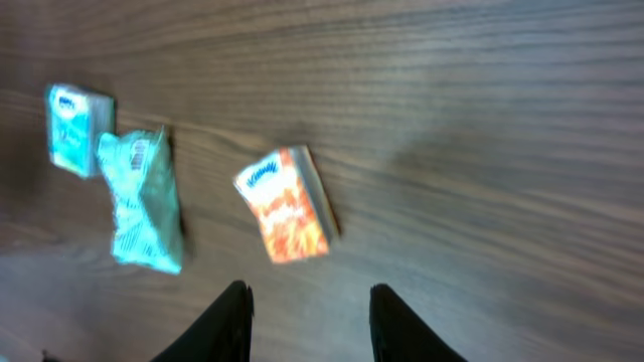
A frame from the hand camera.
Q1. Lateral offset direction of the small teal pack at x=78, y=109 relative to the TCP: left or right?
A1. left

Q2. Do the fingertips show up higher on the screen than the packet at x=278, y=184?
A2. no

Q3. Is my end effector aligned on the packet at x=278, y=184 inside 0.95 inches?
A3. no

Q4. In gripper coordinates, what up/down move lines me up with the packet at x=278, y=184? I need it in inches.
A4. down by 0.9 inches

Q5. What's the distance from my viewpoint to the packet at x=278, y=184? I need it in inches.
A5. 8.6 inches

